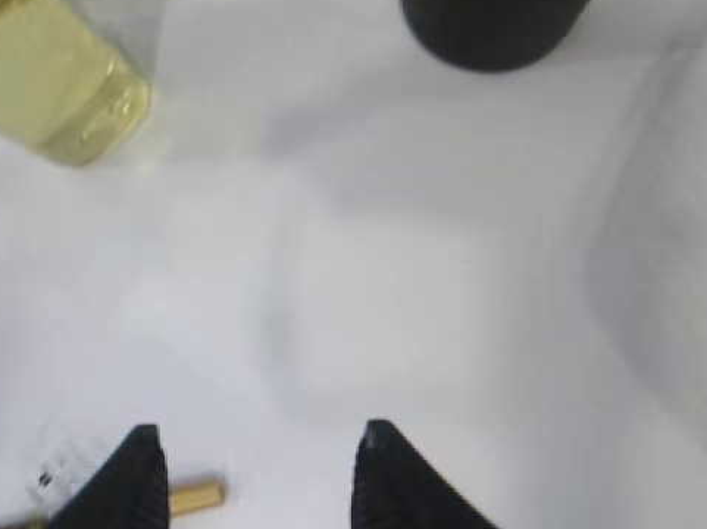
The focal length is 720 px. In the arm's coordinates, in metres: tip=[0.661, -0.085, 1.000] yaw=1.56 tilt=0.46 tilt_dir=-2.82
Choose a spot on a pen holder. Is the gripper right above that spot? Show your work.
Pen holder: pixel (487, 18)
Spot straight below the gripper: (318, 349)
Gap right in the picture ≈ 0.065 m
Gap up in the picture ≈ 0.127 m
Picture right, in the arm's axes = (cos(yaw), sin(yaw)) = (cos(1.56), sin(1.56)) = (0.011, 1.000)
Picture up, in the arm's axes = (-sin(yaw), cos(yaw)) = (-1.000, 0.011)
Move = gap right * picture right + gap up * picture up = 0.065 * (0.011, 1.000) + 0.127 * (-1.000, 0.011) = (-0.126, 0.066) m
Target = tip + move = (0.661, -0.085) + (-0.126, 0.066) = (0.535, -0.019) m
Length of the move = sqrt((-0.126)^2 + 0.066^2) = 0.142 m
Lined up (within 0.02 m)? 0.142 >= 0.02, so no
